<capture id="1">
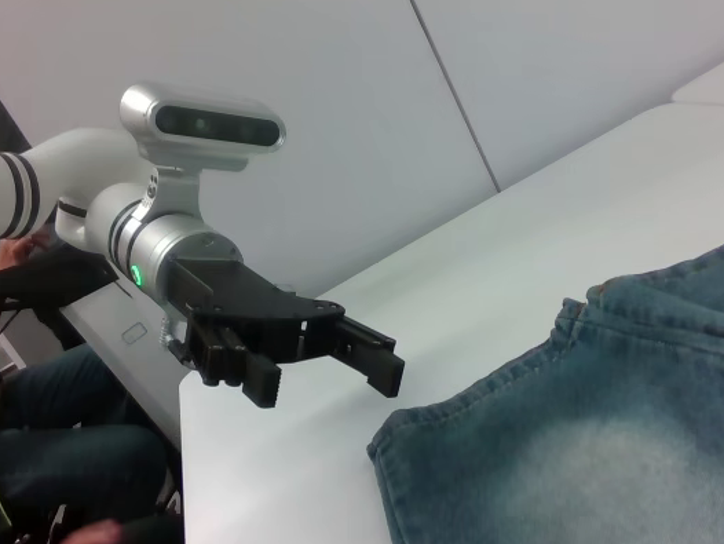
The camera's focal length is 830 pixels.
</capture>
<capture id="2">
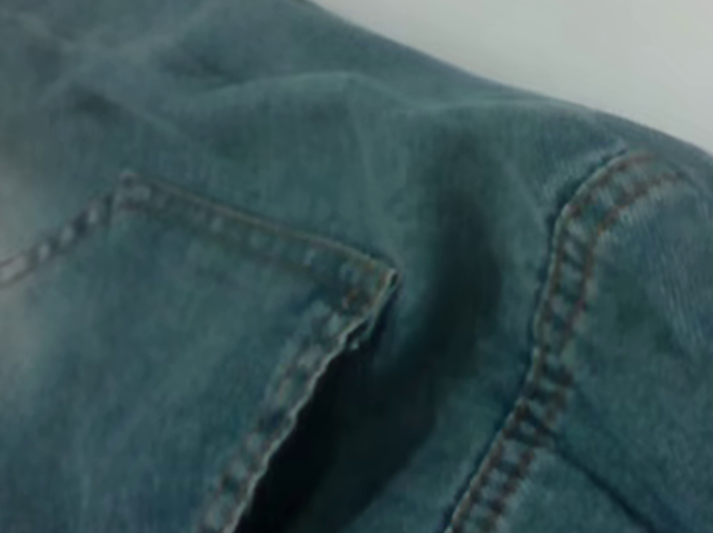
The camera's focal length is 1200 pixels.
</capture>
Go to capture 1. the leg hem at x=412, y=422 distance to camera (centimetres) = 53.6
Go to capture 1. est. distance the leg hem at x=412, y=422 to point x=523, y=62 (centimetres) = 48.5
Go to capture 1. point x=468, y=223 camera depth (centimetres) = 85.8
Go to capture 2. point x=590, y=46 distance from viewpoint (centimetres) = 29.9
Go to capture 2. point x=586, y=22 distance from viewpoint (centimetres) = 30.3
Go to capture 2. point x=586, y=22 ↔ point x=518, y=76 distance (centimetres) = 2.2
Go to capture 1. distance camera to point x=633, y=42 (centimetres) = 90.0
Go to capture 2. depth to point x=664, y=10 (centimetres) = 29.7
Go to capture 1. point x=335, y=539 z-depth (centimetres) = 48.5
